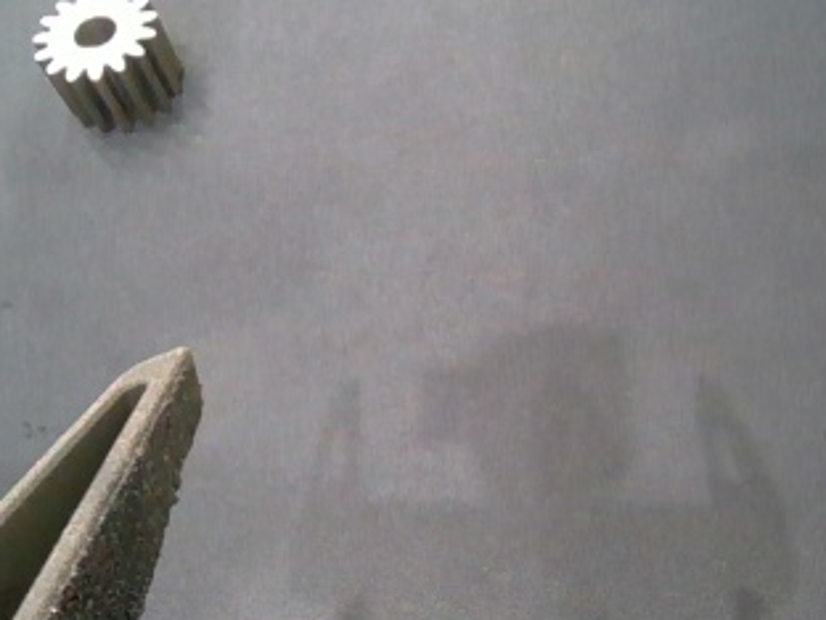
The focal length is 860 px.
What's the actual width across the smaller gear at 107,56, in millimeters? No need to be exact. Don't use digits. Thirty-nine millimetres
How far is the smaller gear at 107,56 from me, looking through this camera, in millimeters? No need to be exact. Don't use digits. Two hundred seventy-nine millimetres
